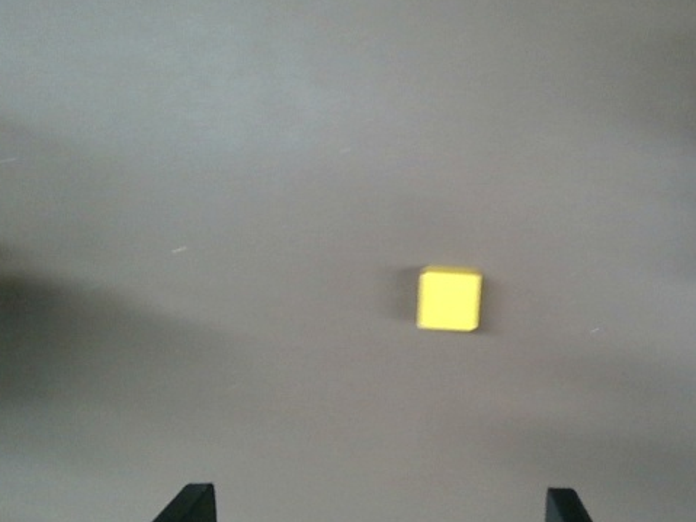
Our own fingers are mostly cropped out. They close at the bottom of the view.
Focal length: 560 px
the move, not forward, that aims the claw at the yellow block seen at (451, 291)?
39 mm right; 25 mm up
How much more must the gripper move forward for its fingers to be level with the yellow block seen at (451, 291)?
about 350 mm
